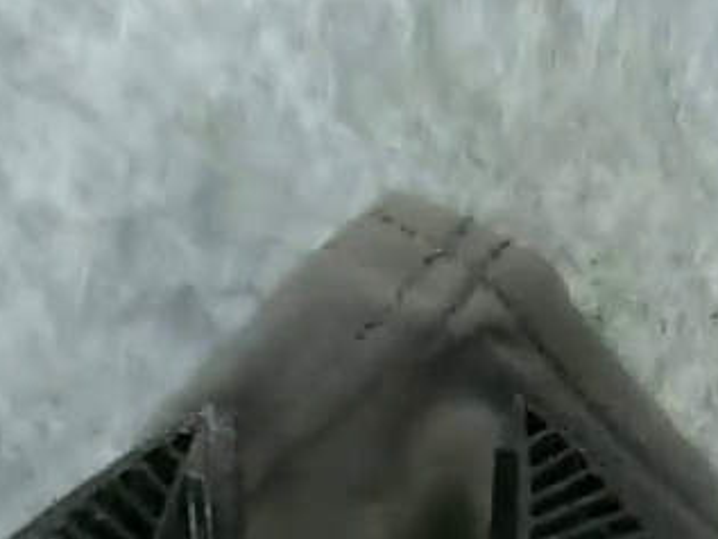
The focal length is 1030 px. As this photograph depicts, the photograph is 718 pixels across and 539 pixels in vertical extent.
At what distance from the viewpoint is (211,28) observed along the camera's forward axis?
13.4 centimetres

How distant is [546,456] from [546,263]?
0.103ft

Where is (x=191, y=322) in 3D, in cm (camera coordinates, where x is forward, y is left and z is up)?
(13.2, 2.2, -0.7)

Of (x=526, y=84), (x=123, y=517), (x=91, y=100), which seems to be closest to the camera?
(x=123, y=517)

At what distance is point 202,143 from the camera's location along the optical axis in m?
0.133

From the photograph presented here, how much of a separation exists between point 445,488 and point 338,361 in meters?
0.022

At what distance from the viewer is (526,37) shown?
0.152 metres

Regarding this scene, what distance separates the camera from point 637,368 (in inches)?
6.19

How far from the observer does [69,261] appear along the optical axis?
12.6 centimetres

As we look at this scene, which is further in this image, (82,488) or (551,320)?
(551,320)

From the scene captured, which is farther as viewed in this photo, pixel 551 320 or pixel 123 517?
pixel 551 320

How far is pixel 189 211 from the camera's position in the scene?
0.434 feet

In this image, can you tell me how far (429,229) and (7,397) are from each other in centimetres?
5.9

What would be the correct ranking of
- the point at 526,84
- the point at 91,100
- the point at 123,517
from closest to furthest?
1. the point at 123,517
2. the point at 91,100
3. the point at 526,84

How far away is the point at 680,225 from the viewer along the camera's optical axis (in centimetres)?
16.1

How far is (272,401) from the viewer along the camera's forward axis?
0.129m

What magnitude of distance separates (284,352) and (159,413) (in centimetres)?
1.8

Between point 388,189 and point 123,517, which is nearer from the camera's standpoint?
point 123,517

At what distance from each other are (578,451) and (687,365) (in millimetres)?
50

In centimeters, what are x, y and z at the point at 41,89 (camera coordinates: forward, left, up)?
(12.6, 3.9, 2.2)

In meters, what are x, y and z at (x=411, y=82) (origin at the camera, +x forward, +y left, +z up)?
(0.145, -0.007, 0.026)

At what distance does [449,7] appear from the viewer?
14.7 cm

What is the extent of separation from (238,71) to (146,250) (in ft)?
0.088
